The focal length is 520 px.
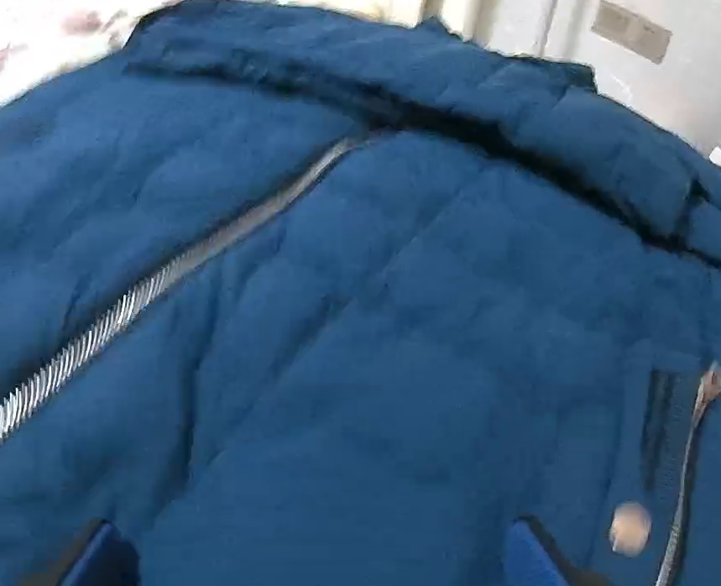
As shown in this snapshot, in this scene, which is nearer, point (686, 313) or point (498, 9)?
point (686, 313)

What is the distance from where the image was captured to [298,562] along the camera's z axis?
0.109 metres

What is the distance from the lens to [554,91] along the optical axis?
30.4 centimetres

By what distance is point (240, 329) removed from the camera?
0.535ft

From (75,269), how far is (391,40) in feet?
0.911

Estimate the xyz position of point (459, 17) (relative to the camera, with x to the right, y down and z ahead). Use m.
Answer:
(0.243, -0.663, 1.096)

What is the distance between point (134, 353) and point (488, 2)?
1.244m

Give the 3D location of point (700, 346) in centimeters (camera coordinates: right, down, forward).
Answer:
(15.7, 1.7, 20.1)

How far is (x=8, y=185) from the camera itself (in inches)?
8.34

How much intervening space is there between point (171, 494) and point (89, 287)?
9.0 centimetres

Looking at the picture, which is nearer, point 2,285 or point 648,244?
point 2,285

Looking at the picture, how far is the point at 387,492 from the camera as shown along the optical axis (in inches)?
4.97

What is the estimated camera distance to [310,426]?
5.45 inches

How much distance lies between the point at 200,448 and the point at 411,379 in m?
0.066

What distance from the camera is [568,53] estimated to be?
1.069m

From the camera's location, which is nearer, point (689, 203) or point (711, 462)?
point (711, 462)

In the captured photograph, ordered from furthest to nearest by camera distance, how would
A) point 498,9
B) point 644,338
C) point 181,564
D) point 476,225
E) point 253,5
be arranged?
point 498,9 → point 253,5 → point 476,225 → point 644,338 → point 181,564

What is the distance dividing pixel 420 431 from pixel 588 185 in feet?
0.610

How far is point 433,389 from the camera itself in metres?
0.154

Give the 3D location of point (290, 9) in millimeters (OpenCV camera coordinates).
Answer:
(-51, -239, 385)

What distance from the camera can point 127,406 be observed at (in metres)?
0.137

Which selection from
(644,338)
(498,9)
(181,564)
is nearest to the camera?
(181,564)

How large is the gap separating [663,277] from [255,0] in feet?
1.217
